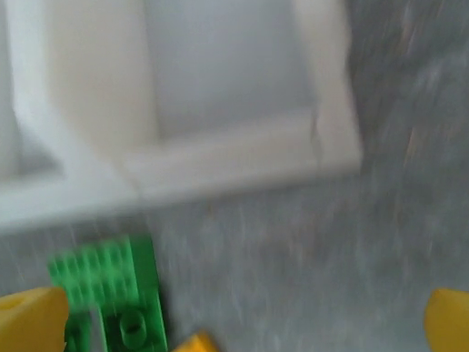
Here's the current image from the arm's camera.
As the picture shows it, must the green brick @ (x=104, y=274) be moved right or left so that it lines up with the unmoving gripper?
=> right
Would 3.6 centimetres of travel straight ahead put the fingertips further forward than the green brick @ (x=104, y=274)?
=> No
